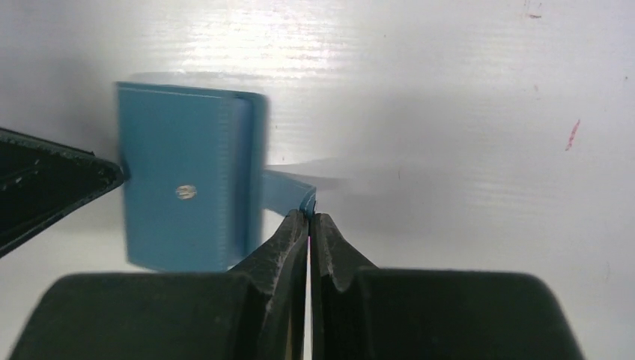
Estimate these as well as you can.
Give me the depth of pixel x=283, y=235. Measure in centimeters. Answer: Estimated at 10.7 cm.
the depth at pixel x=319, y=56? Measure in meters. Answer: Approximately 0.175 m.
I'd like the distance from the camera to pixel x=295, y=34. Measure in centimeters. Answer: It's about 17.2 cm away.
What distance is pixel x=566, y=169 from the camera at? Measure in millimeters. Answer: The camera is 183 mm from pixel x=566, y=169.
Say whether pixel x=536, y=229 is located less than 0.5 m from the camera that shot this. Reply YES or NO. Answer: YES
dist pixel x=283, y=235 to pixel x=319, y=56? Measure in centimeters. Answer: About 10.9 cm, straight-line.
